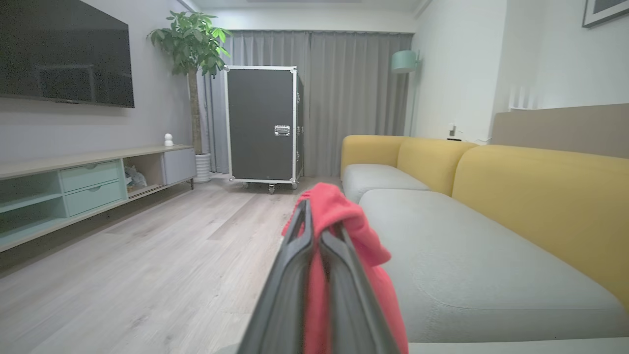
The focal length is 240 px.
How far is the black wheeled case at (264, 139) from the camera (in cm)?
237.1
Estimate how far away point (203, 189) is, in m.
2.715
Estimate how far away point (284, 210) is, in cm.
212.1
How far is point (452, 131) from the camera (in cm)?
212.1
